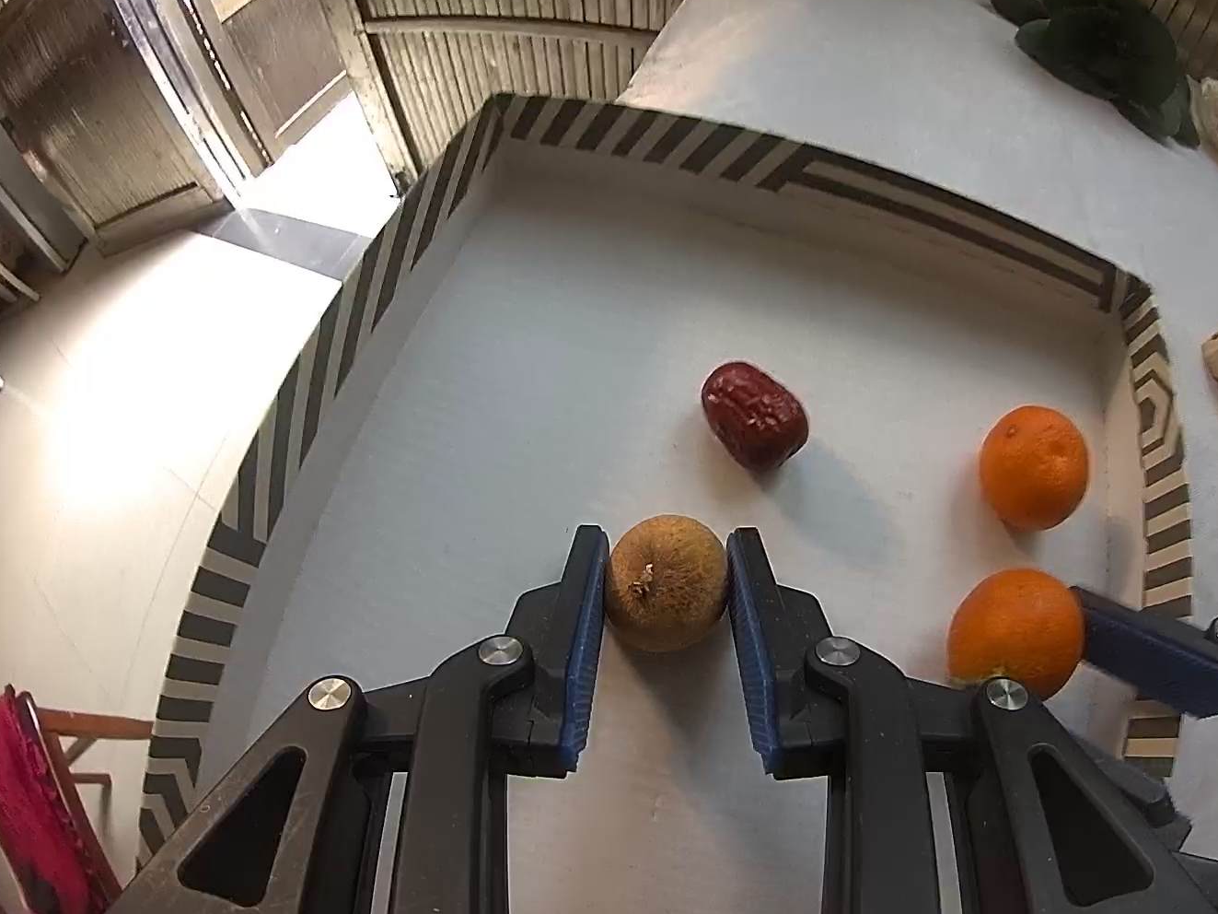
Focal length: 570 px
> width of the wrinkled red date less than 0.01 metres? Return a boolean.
false
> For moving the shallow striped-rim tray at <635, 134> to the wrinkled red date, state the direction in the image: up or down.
down
